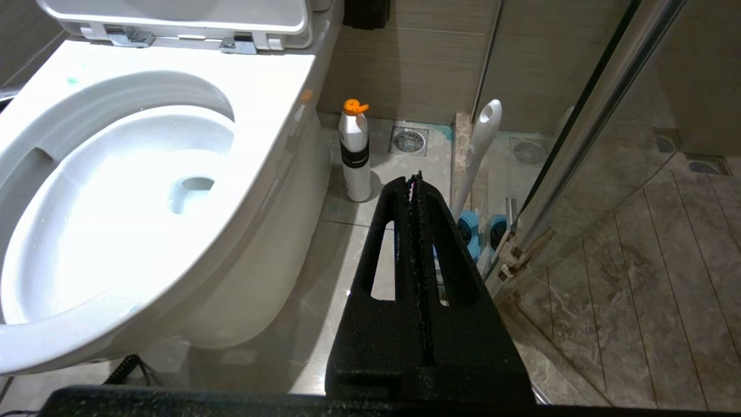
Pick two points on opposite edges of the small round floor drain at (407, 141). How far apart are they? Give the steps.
Physical size: about 7.9 cm
Opposite edges: (393, 141), (424, 141)
Size in the image = 424 - 393 = 31 px
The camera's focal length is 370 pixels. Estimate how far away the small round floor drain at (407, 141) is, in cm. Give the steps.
Distance = focal length * physical size / size in the image = 370 * 7.9 / 31 = 94.3 cm
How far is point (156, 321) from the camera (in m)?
0.366
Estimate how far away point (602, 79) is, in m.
0.254
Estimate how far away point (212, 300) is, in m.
0.451
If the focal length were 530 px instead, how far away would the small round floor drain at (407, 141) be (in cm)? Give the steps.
Distance = focal length * physical size / size in the image = 530 * 7.9 / 31 = 135.1 cm
